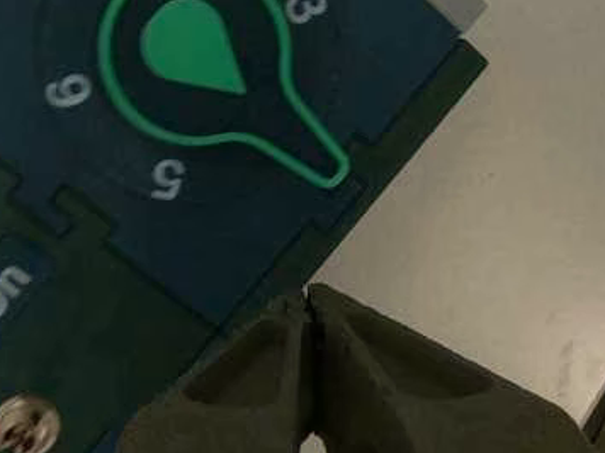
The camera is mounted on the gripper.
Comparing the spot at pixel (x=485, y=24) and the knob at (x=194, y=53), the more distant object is the spot at pixel (x=485, y=24).
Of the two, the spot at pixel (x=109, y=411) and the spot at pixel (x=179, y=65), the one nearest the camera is the spot at pixel (x=179, y=65).
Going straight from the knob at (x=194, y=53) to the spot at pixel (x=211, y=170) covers 3.5 centimetres.
